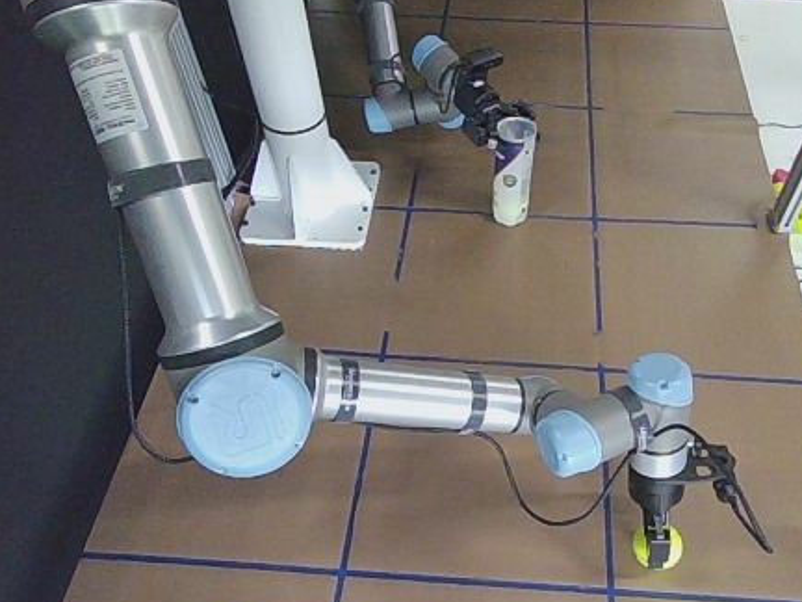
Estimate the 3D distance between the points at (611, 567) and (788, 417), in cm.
43.0
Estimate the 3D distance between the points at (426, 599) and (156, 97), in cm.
73.0
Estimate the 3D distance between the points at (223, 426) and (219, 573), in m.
0.51
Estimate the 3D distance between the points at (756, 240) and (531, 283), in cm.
49.1
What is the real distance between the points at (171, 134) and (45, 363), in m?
0.65
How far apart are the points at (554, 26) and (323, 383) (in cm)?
157.6
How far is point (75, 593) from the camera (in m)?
1.00
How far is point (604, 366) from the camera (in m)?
1.24
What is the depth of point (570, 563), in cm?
103.3
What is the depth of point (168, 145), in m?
0.57
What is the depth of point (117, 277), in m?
0.61
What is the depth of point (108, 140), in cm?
56.5
